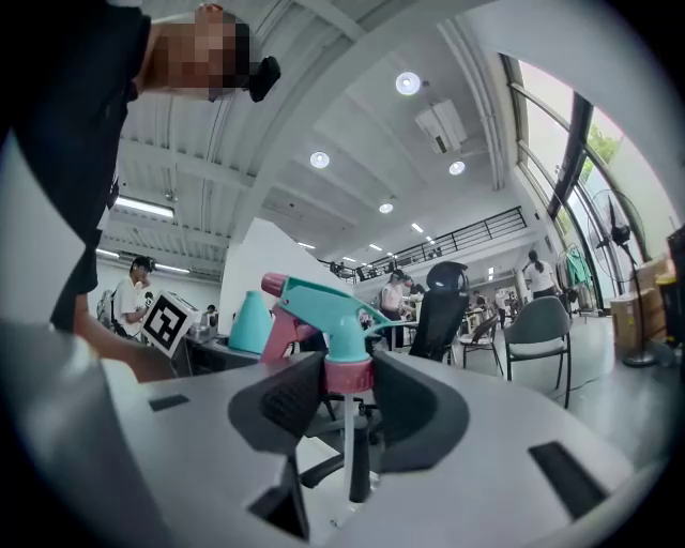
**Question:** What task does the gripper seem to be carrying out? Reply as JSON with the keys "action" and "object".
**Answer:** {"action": "holding", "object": "spray bottle trigger head"}

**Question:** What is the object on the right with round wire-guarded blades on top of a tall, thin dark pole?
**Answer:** It is a standing fan.

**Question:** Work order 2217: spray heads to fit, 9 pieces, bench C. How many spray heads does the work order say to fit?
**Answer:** The work order says to fit 9 pieces.

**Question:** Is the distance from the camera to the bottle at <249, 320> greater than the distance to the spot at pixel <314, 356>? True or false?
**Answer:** true

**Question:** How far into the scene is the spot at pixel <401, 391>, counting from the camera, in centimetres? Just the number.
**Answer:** 7.3

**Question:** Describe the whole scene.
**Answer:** A gripper holds a teal and pink spray nozzle in a large, bright room with a white ceiling and round lights. A person in a dark shirt stands close by on the left, and other people are in the background. Chairs, a standing fan and tall windows are on the right.

